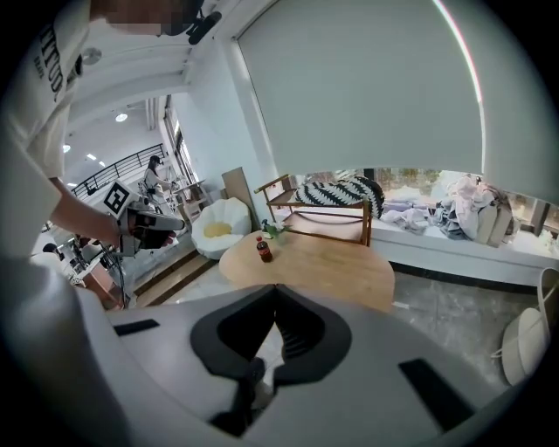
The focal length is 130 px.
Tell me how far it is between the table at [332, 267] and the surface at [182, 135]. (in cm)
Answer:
381.5 cm
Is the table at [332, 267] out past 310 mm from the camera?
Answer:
yes
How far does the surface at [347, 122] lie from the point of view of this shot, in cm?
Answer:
74.4 cm
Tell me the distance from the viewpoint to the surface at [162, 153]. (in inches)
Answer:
183.2 in
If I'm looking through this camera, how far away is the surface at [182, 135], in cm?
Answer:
240.1 cm
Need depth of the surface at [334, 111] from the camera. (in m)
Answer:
0.749 m
